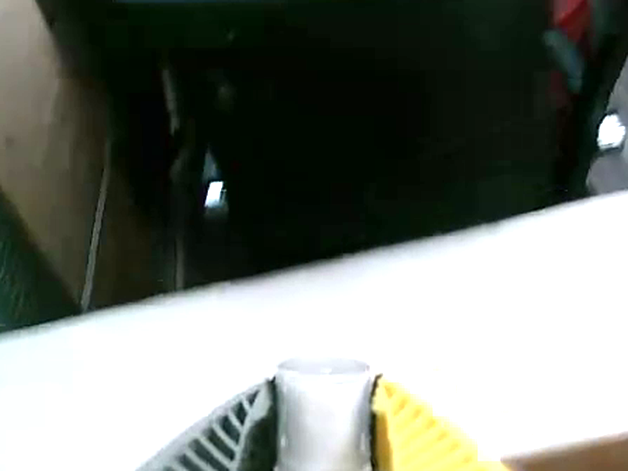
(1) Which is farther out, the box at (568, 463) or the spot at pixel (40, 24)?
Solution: the spot at pixel (40, 24)
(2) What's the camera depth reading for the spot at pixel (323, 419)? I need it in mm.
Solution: ~118mm
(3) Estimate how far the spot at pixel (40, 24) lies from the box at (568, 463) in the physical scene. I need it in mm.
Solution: ~1196mm
